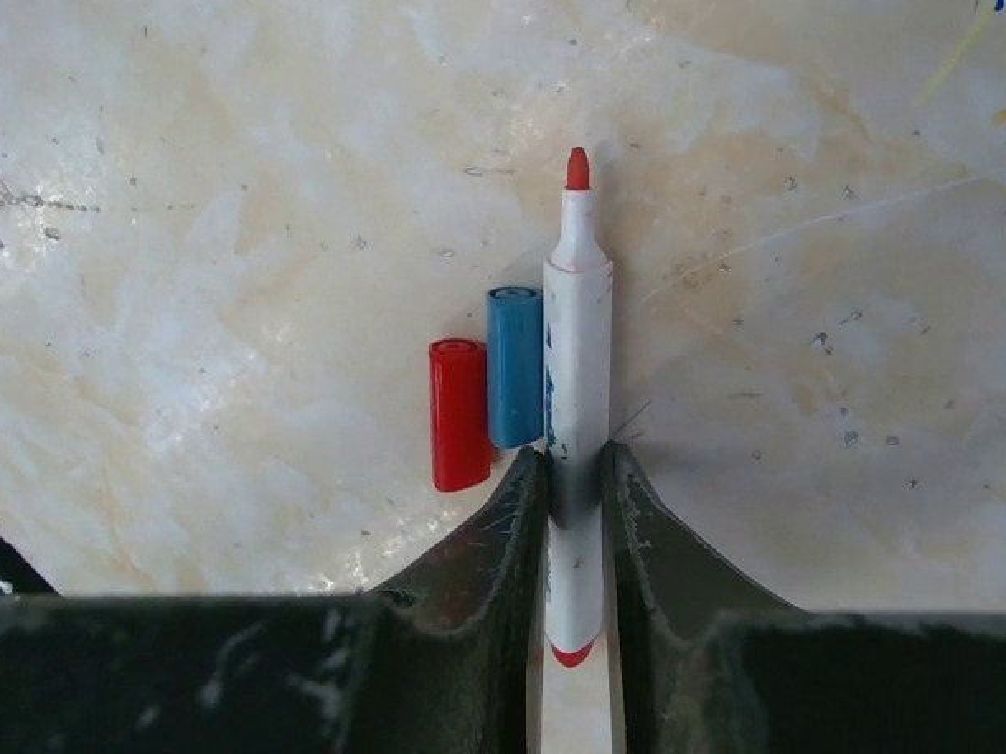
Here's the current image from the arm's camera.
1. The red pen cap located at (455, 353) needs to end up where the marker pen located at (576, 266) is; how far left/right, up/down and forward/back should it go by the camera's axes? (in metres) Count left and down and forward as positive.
-0.025, -0.015, -0.017
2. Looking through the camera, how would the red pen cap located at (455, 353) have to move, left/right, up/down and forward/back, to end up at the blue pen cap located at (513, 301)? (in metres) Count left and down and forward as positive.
-0.013, -0.010, -0.008
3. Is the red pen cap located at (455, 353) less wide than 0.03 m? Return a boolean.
true
